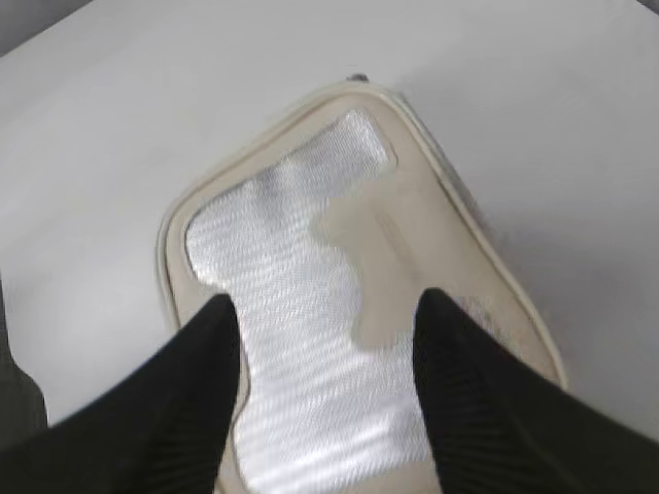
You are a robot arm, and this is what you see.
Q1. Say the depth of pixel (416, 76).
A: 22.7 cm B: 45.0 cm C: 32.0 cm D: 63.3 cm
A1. B

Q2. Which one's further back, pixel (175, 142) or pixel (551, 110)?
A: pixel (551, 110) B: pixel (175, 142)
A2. B

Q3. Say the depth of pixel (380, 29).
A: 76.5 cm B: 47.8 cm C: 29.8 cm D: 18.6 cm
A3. B

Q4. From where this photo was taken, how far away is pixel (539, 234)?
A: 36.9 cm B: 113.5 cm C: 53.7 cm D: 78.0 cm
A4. A

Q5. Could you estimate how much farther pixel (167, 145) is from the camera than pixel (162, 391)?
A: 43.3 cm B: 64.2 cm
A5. A

